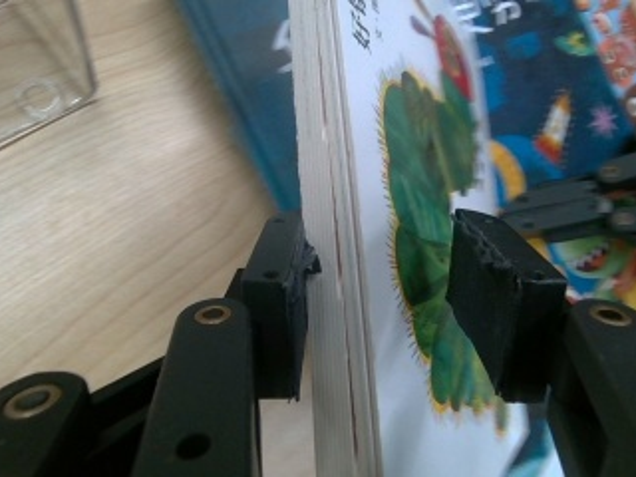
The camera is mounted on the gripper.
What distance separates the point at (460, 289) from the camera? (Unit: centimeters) 10 centimeters.
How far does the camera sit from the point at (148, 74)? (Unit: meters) 0.19 meters.
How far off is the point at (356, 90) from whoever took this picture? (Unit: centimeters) 11 centimeters.
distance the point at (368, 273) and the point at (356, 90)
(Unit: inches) 2 inches.
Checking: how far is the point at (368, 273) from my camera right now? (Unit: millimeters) 97 millimeters.
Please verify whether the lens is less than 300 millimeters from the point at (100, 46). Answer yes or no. Yes.
